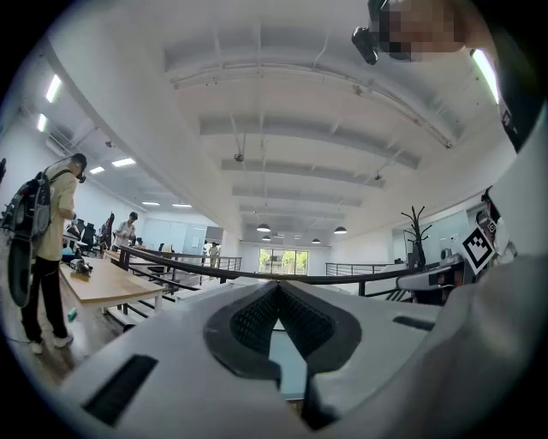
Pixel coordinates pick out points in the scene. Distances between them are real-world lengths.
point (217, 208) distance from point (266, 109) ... 10 feet
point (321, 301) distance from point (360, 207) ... 21 feet
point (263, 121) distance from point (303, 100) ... 3 feet
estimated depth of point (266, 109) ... 7 feet
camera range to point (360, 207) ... 17 feet
